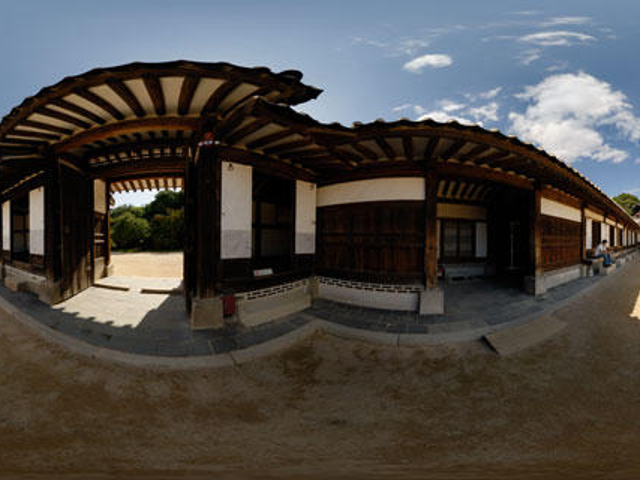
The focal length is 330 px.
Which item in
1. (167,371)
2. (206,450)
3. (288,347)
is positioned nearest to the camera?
(206,450)

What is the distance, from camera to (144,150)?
27.2 ft

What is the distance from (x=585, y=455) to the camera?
2.80 metres

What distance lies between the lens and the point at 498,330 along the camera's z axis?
602 cm

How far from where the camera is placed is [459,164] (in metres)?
7.34

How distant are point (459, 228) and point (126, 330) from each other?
10.5m

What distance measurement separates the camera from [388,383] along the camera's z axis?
444 cm

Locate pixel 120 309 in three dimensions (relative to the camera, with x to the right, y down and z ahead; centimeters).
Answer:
(-422, 149, 736)

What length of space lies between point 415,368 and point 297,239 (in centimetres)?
427

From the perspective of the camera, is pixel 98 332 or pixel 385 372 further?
pixel 98 332

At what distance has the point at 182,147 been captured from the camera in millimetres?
7526

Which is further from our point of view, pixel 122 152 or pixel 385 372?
pixel 122 152

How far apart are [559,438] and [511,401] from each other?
77cm

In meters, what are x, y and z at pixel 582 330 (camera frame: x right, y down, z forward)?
(5.13, 1.76, 6.06)

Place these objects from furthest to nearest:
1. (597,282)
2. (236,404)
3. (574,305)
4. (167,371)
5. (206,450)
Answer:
1. (597,282)
2. (574,305)
3. (167,371)
4. (236,404)
5. (206,450)

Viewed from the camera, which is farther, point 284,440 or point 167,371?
point 167,371

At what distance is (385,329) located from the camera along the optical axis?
6.15 m

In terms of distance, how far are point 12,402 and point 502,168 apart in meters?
9.71

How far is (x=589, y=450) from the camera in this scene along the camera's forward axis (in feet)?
9.39

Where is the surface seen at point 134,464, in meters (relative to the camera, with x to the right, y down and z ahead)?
(-1.54, 1.88, 2.87)

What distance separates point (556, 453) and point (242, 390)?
136 inches

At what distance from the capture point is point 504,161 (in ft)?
23.8

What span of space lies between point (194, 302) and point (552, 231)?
33.8ft
